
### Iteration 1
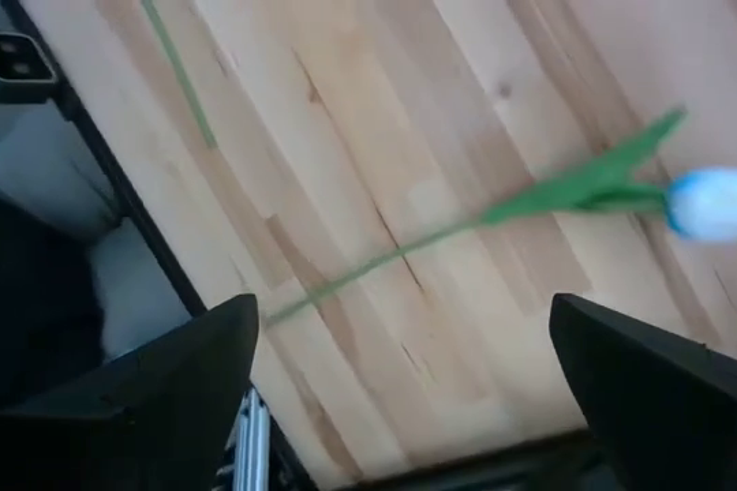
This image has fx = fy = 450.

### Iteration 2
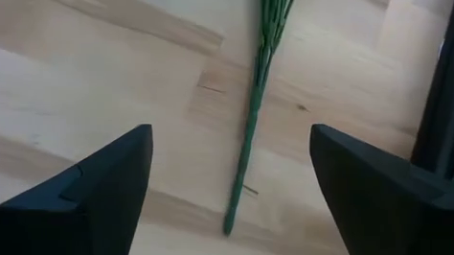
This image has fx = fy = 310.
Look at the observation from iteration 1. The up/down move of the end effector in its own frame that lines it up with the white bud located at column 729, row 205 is 3 mm up.
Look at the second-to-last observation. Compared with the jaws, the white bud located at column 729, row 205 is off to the right.
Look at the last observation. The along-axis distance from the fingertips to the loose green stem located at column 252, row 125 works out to 72 mm.
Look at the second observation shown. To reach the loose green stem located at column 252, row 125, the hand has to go right.
